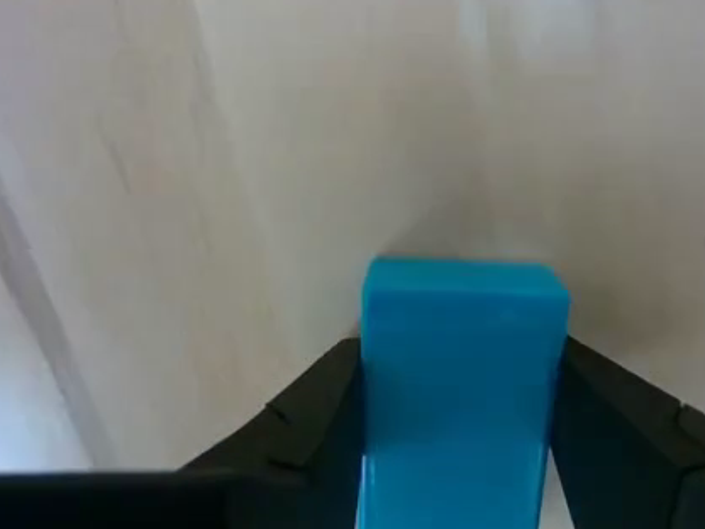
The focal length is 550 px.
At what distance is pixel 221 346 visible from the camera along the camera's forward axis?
0.11 metres

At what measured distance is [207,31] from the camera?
0.09 metres

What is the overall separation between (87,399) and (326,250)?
0.06 meters

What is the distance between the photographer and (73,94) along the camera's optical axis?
93 millimetres

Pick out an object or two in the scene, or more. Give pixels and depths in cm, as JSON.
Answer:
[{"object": "small blue block", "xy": [465, 377], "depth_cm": 8.7}]

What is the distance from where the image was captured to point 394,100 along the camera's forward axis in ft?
0.29

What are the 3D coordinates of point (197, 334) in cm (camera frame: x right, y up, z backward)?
(-2.8, -1.3, -10.5)

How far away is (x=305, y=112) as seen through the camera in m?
0.09

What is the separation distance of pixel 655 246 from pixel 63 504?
9.3 cm

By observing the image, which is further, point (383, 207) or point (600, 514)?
point (383, 207)

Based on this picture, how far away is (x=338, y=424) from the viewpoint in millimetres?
73

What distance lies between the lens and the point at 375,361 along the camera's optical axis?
87 mm

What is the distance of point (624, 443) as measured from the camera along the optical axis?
6.7cm

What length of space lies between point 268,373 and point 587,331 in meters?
0.06

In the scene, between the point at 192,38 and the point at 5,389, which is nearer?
the point at 192,38

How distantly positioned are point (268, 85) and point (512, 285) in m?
0.05

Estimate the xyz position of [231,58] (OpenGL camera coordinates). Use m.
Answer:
(-0.019, 0.033, -0.089)
